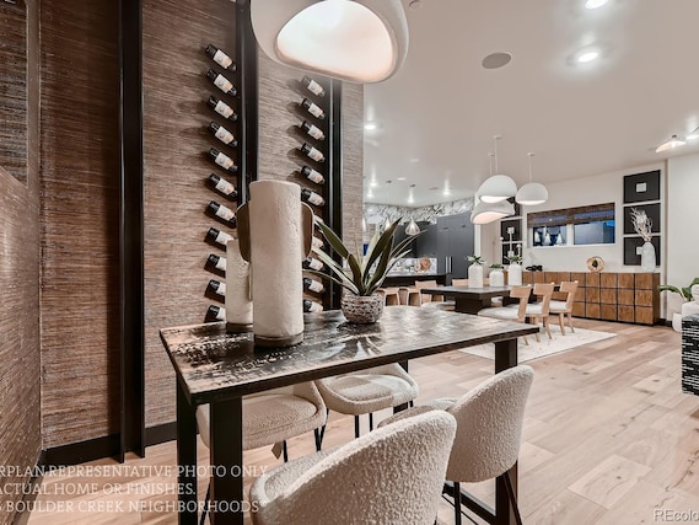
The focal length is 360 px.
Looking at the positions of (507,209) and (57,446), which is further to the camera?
(507,209)

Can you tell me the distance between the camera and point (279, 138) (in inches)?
97.3

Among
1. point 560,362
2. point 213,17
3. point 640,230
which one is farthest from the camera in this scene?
point 640,230

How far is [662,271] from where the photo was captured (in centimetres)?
621

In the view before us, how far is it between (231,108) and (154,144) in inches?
21.5

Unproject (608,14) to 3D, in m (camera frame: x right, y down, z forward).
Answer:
(1.75, -1.68, 2.46)

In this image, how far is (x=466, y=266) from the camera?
30.2 feet

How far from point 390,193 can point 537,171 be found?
3.16 m

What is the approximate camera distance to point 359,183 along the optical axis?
282 centimetres

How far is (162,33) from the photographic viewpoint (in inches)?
80.8

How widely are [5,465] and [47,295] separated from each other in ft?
2.68

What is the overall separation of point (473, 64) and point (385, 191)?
526 cm

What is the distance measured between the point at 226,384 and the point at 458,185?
7883 millimetres

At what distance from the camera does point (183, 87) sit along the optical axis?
2118 millimetres

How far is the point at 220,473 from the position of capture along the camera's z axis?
0.72m

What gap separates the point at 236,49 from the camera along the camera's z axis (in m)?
2.27

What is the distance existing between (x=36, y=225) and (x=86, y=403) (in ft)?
3.10

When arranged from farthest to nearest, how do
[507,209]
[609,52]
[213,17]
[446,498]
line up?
[507,209] > [609,52] > [213,17] > [446,498]

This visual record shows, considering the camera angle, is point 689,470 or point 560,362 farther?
point 560,362

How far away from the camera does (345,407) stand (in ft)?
4.20

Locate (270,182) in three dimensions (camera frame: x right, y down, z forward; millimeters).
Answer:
(-202, -204, 903)

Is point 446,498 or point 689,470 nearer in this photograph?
point 446,498

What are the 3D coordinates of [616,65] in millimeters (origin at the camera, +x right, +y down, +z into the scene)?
(2297, -1698, 3144)
